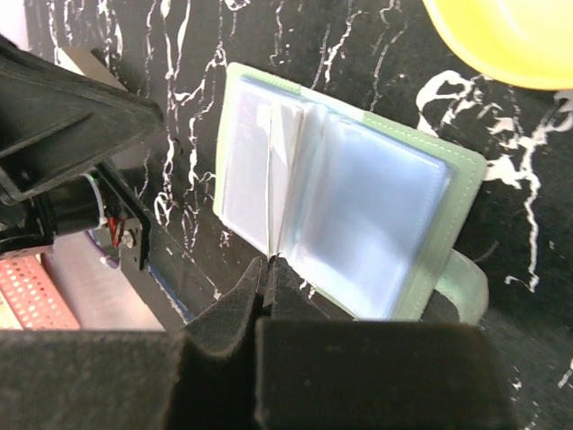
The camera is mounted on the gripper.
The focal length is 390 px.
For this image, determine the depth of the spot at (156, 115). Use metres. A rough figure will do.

0.21 m

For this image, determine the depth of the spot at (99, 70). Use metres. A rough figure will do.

0.36 m

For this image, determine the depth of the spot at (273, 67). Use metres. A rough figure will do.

0.22 m

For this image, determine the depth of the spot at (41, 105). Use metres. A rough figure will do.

0.19 m

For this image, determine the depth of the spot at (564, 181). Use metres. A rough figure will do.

0.13 m

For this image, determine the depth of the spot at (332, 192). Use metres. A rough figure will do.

0.20 m

